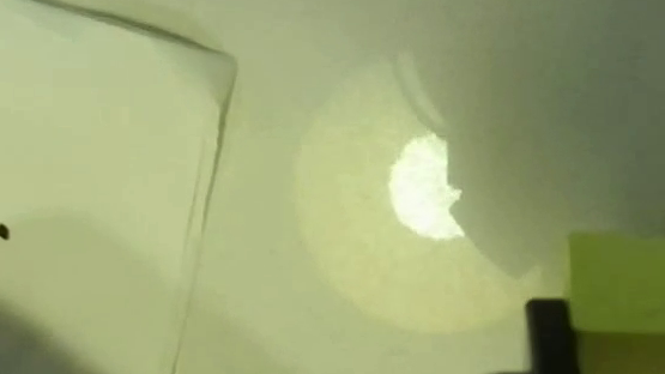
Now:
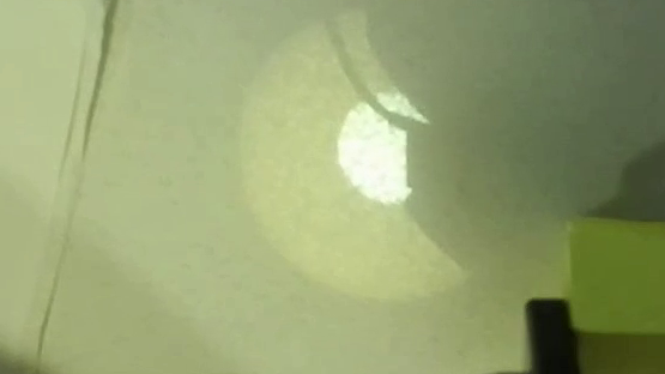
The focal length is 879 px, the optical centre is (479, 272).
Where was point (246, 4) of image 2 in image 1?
[336, 98]
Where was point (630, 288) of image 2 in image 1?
moved
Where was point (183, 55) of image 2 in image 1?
[284, 144]
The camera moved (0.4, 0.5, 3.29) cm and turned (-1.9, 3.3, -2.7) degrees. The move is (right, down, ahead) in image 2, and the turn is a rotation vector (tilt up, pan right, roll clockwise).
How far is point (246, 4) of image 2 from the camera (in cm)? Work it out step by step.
Match in image 1: (336, 98)
Lens distortion: small
With the camera's turn undone = (336, 98) rotated by (1.9, -3.3, 2.7) degrees = (291, 58)
Parallax in y = 58 - 4 = 54 px
Pixels from centre = 58 - 272 = -214 px
Depth = (focal length * move down - pixels from centre * move ahead) / parallax = (879 * 0.5 - (-214) * 3.29) / 54 = (439.5 - (-704.06)) / 54 = 1143.56 / 54 = 21.2 cm
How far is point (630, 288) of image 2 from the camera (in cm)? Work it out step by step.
Match in image 1: it moved, so can't triangulate
Estimated depth: about 17.8 cm
